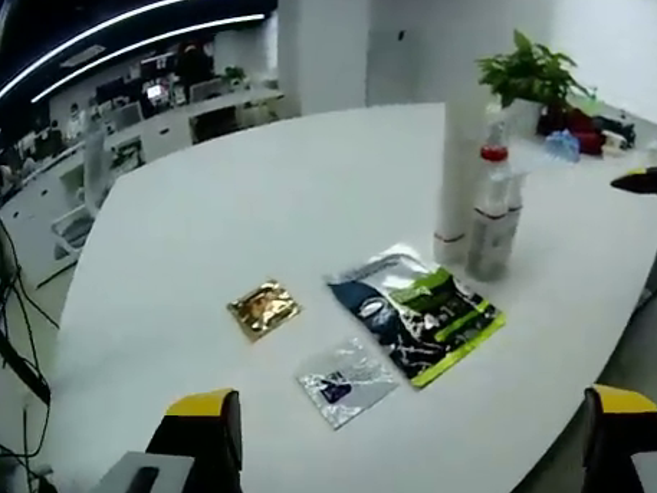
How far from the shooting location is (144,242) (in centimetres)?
46.1

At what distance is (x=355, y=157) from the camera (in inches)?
25.78

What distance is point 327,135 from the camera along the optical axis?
2.720ft

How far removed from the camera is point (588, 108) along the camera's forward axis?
0.997 meters

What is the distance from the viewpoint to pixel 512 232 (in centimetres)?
28.1

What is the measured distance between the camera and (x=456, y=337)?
0.244 meters

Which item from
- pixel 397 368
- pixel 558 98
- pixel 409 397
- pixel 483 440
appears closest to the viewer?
pixel 483 440

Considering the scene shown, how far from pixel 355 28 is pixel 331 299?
2.945 meters

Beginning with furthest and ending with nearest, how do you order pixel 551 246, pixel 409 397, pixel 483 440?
pixel 551 246
pixel 409 397
pixel 483 440

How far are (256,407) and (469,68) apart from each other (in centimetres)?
290.4

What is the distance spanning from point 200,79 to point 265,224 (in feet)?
12.884

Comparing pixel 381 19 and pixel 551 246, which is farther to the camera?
pixel 381 19

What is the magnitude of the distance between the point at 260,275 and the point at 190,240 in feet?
0.551

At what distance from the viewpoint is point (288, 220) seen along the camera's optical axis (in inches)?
17.75

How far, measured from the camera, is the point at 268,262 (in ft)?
1.225

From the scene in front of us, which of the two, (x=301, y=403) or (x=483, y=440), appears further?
(x=301, y=403)

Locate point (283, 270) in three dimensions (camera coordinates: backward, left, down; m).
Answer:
(-0.356, 0.053, 0.028)

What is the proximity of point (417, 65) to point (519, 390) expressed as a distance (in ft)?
10.574

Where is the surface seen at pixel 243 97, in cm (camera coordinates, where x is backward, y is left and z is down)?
(-241.1, 81.9, -130.3)

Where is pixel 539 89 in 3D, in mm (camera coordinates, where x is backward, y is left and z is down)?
(-675, -606, -504)

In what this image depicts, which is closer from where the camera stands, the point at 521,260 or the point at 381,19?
the point at 521,260

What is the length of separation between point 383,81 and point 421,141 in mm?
2897

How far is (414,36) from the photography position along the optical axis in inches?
98.64
